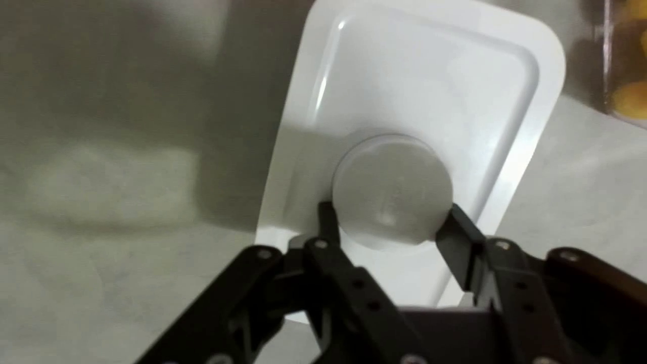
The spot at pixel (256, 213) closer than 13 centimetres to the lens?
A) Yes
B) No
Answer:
B
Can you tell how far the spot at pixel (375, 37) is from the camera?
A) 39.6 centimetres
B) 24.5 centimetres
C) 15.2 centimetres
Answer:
C
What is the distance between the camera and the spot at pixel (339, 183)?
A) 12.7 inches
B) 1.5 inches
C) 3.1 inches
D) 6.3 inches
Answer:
D
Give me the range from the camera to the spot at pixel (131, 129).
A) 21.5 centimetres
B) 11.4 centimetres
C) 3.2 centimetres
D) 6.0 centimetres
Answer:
A
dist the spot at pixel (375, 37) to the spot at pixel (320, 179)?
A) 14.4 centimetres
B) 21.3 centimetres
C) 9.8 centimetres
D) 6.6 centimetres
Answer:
D
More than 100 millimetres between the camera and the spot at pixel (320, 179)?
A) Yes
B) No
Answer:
A
